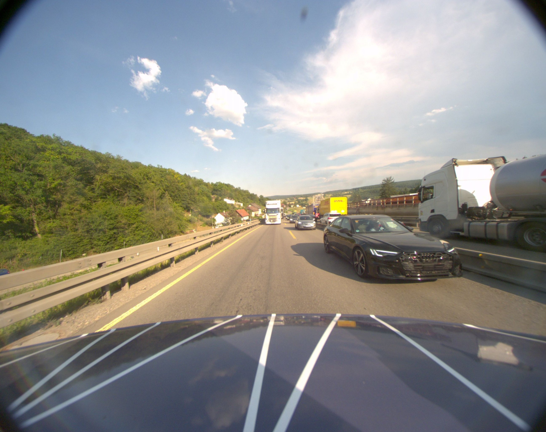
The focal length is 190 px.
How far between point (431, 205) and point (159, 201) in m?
76.2

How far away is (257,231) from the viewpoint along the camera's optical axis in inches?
753

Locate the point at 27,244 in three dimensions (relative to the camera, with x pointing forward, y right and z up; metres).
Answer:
(35.58, -45.71, -4.87)

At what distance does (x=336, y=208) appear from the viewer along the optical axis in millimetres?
29837

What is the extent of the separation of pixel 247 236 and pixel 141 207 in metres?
48.9

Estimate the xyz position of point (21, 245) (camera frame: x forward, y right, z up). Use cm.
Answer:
(3645, -4798, -508)

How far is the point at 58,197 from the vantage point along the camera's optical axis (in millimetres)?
42876

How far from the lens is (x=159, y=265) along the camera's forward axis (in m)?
5.11

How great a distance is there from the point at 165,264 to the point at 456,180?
1276 cm

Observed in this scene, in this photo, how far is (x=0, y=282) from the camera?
88.6 ft

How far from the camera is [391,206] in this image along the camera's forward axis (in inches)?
1190

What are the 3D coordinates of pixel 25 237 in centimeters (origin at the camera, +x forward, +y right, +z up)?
(4121, -5343, -423)

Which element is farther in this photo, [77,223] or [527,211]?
[77,223]

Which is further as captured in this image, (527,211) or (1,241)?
(1,241)

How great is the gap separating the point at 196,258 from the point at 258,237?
6.49m

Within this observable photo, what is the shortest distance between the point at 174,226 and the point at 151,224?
6.17 m

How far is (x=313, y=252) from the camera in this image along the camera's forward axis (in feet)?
27.2

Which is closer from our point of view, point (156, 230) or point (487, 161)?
point (487, 161)

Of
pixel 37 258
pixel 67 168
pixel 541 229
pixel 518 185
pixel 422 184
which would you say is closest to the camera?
pixel 541 229

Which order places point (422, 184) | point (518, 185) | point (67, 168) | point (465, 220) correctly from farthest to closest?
1. point (67, 168)
2. point (422, 184)
3. point (465, 220)
4. point (518, 185)

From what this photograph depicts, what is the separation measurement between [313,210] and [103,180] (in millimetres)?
58014

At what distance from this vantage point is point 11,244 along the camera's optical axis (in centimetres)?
3377

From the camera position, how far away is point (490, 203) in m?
9.11
